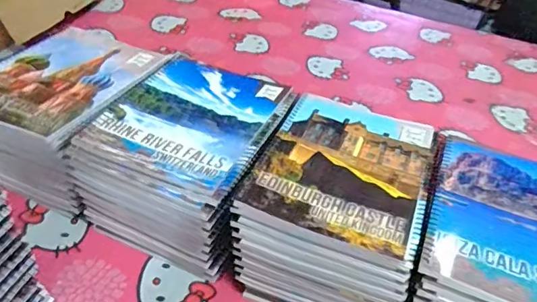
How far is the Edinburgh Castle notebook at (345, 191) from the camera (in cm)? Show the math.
Edge pixels: (239, 188), (417, 243)
True size ~ 17.8 cm
Apparent size = sqrt((417 - 239)**2 + (243 - 188)**2) = 186 px
Focal length ~ 490 px
Depth = focal length * true size / apparent size = 490 * 17.8 / 186 = 46.9 cm
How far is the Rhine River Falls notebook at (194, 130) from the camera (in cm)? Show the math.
Edge pixels: (72, 145), (288, 89)
True size ~ 23.1 cm
Apparent size = sqrt((288 - 72)**2 + (145 - 89)**2) = 223 px
Depth = focal length * true size / apparent size = 490 * 23.1 / 223 = 50.8 cm
